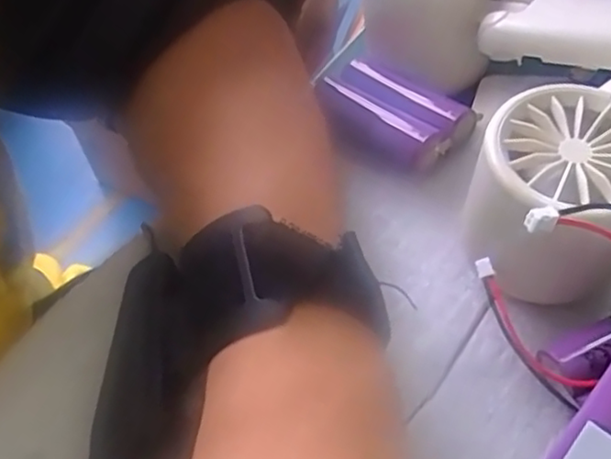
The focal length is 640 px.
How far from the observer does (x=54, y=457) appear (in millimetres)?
206

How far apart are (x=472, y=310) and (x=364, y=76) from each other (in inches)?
4.82

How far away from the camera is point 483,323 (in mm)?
221

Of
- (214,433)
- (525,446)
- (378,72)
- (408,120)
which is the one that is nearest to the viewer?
(214,433)

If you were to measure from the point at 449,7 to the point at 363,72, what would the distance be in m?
0.048

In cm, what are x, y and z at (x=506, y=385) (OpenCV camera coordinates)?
(6.6, 5.1, 21.2)

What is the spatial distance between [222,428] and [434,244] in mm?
130

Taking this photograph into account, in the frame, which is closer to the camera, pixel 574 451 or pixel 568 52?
pixel 574 451

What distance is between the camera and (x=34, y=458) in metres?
0.208

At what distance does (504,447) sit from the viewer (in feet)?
0.661

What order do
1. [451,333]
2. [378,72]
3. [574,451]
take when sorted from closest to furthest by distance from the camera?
[574,451] → [451,333] → [378,72]

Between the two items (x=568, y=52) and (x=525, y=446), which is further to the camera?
(x=568, y=52)

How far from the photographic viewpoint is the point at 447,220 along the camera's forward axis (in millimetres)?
247

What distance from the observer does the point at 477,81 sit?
0.291 meters

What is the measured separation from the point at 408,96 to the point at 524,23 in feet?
0.177

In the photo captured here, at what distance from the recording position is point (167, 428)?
0.578ft

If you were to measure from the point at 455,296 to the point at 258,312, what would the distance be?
101mm

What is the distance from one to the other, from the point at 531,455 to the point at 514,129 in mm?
102

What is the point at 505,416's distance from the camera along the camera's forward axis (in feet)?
0.678

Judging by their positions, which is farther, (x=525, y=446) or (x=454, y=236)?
(x=454, y=236)

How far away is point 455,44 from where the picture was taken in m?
0.293

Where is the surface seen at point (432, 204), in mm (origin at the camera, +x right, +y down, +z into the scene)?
(50, -10, 255)

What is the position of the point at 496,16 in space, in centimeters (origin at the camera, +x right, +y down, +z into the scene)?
(7.8, -8.7, 26.1)
